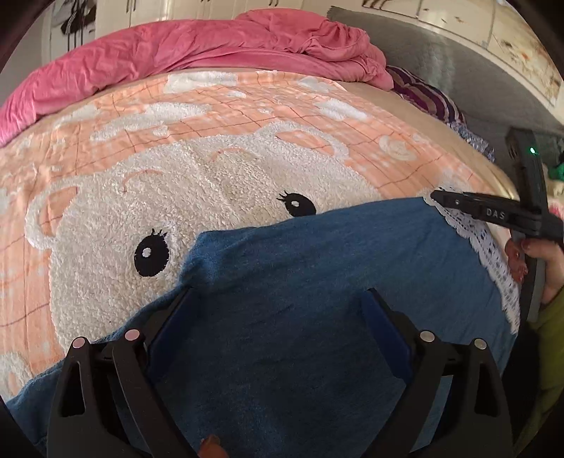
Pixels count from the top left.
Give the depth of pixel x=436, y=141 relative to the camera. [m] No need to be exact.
It's about 0.41 m away.

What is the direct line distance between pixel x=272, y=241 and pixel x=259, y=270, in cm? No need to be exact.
Around 2 cm, point to point.

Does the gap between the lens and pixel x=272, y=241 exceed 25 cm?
No.

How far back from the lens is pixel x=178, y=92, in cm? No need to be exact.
Close to 29 cm.

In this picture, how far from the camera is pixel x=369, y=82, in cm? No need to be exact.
Estimated at 76 cm.

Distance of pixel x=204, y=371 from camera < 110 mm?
Yes.

